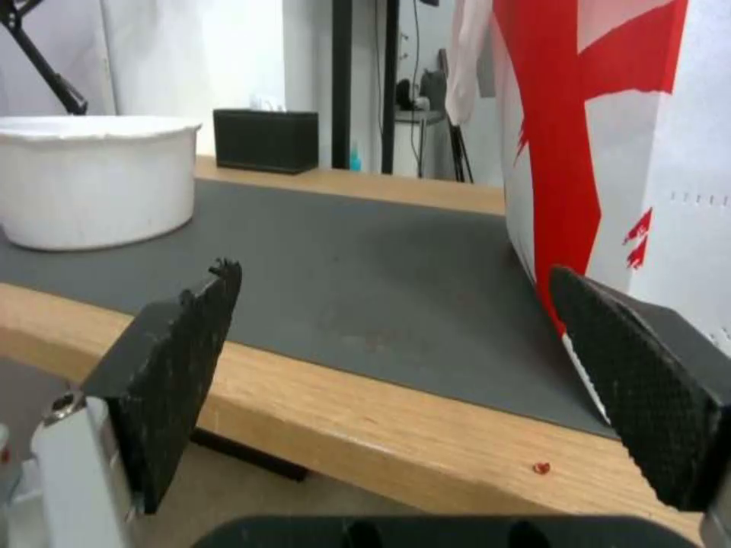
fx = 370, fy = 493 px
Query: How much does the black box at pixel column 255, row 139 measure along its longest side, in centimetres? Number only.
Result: 22.8
